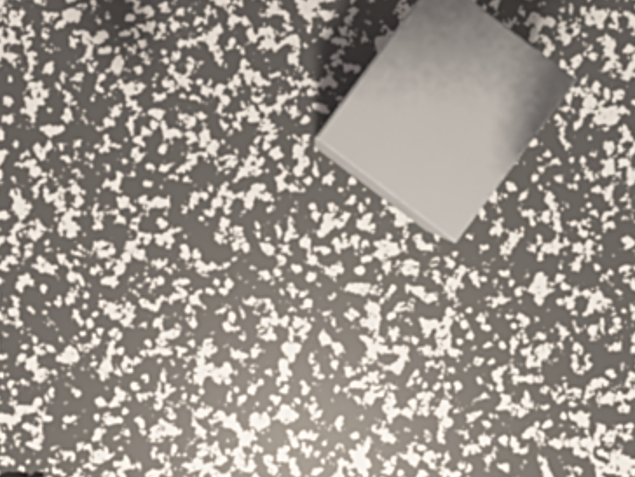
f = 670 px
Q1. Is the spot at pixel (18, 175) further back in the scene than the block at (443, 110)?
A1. yes

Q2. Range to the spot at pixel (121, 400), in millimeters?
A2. 276

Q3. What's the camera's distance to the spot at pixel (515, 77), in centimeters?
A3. 21.0

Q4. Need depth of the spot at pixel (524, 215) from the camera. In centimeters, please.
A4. 27.1

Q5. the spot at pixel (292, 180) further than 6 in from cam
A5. yes

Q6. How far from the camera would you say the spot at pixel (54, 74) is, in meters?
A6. 0.265

